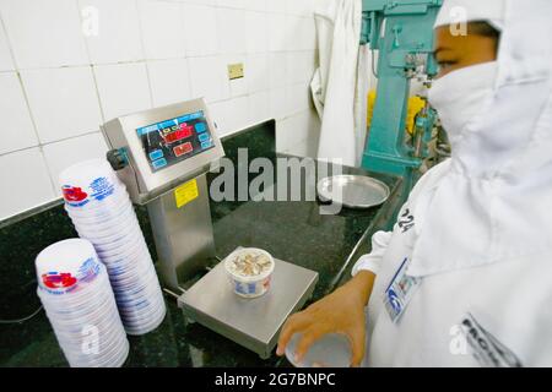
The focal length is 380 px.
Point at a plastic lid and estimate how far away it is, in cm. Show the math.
Position in the image: (323, 352)
Endpoints: (286, 353), (350, 350)
Apparent size = sqrt((350 - 286)**2 + (353 - 350)**2) = 64 px
Real size ~ 12.3 cm
Depth = focal length * real size / apparent size = 380 * 12.3 / 64 = 73.0 cm
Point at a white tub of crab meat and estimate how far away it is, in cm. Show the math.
Position in the image: (249, 271)
Endpoints: (245, 248), (255, 297)
Apparent size = sqrt((255 - 245)**2 + (297 - 248)**2) = 50 px
Real size ~ 10.3 cm
Depth = focal length * real size / apparent size = 380 * 10.3 / 50 = 78.3 cm
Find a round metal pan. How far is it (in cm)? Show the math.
Position in the image: (352, 191)
Endpoints: (317, 188), (389, 194)
Apparent size = sqrt((389 - 317)**2 + (194 - 188)**2) = 72 px
Real size ~ 25.4 cm
Depth = focal length * real size / apparent size = 380 * 25.4 / 72 = 134.1 cm
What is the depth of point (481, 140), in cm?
58.8
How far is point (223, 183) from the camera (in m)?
1.243
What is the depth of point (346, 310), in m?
0.758
